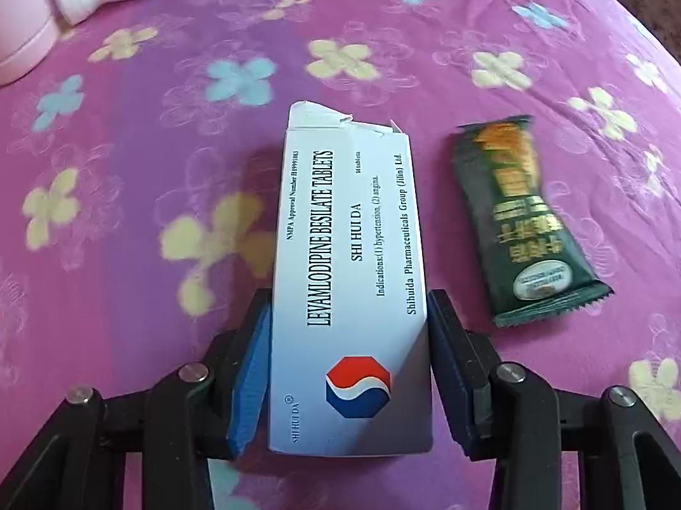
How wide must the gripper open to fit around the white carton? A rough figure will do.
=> 43 millimetres
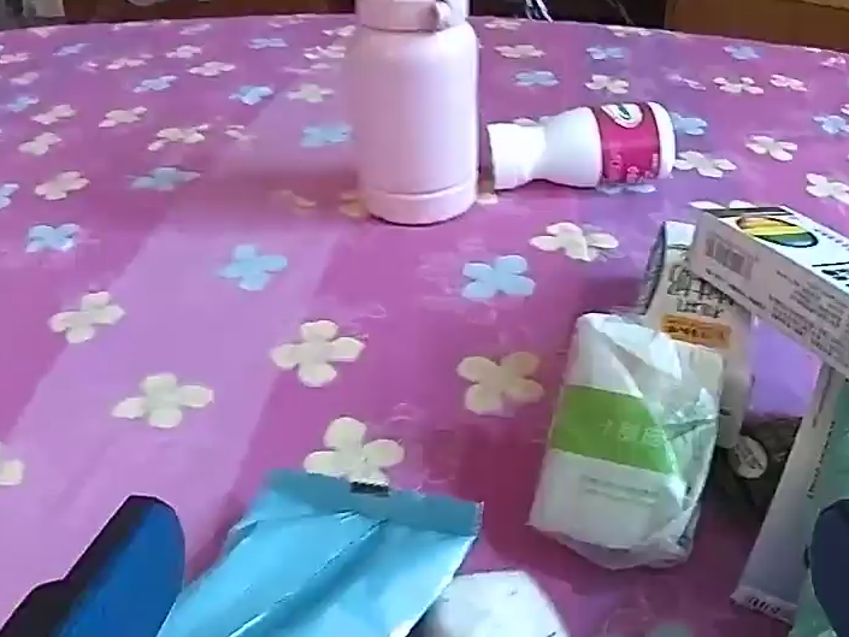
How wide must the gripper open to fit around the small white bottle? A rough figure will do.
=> 46 millimetres
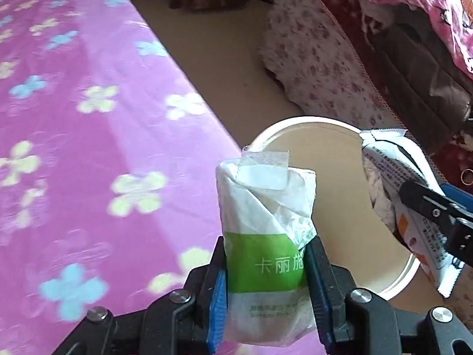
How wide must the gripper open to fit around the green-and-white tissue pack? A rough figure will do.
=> 29 millimetres
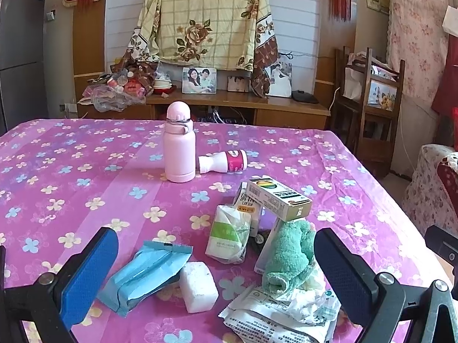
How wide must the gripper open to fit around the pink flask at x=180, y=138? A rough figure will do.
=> 64 millimetres
